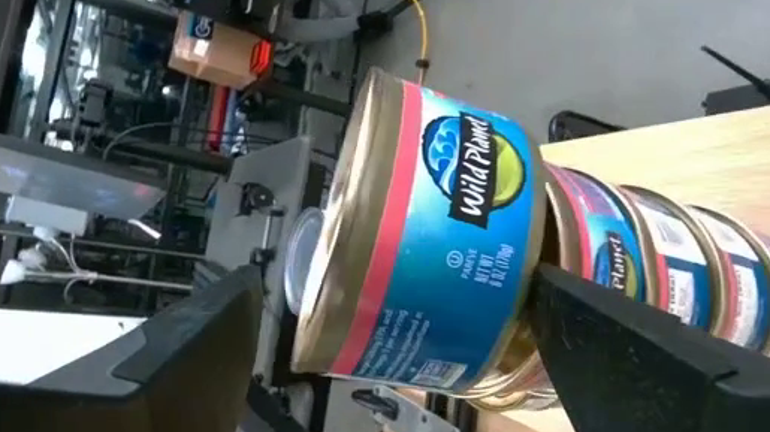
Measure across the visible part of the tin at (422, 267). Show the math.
True size ≈ 6.7 cm
Opposite edges: (398, 384), (457, 100)
Size in pixels = sqrt((457 - 398)^2 + (384 - 100)^2) = 290 px
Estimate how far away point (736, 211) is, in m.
0.236
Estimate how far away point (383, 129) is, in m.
0.101
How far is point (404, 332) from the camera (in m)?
0.102
